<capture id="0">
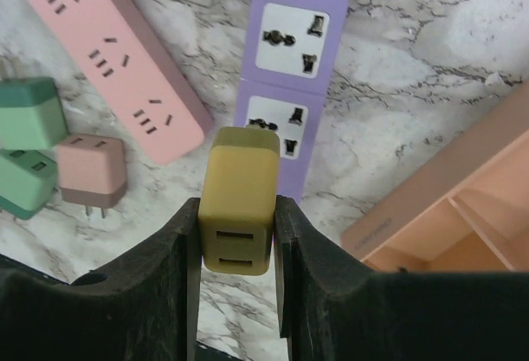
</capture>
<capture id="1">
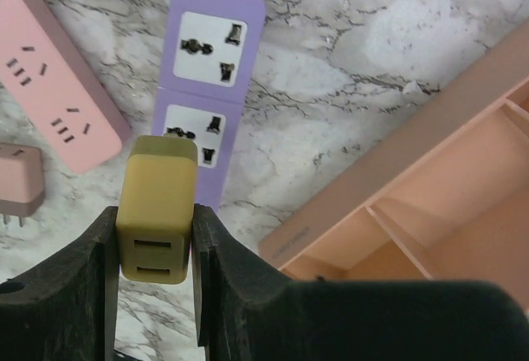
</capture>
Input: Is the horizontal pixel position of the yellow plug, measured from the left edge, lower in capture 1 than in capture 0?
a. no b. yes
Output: b
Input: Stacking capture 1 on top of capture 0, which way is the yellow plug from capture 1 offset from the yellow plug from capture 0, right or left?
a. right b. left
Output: b
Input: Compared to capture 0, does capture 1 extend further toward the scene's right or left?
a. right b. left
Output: a
